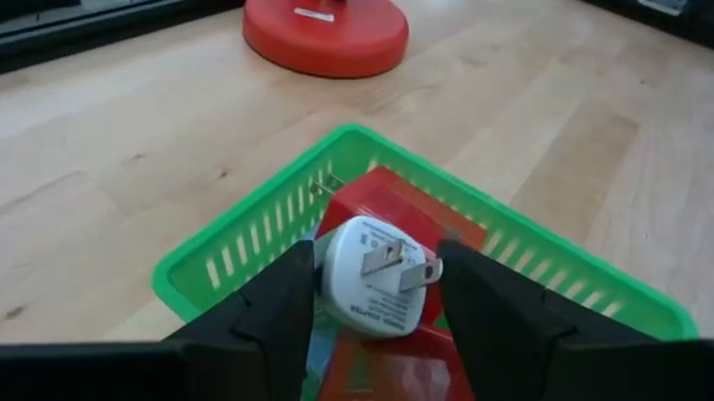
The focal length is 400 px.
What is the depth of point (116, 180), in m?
0.214
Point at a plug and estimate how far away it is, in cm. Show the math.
Location: (378, 273)
Endpoints: (347, 325), (393, 226)
Size in the image = √((393 − 347)² + (325 − 226)²) = 109 px
True size ≈ 2.8 cm
Distance from the camera = focal length × true size ÷ size in the image = 400 × 2.8 ÷ 109 = 10.3 cm
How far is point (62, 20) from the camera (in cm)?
28.4
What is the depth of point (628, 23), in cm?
51.3
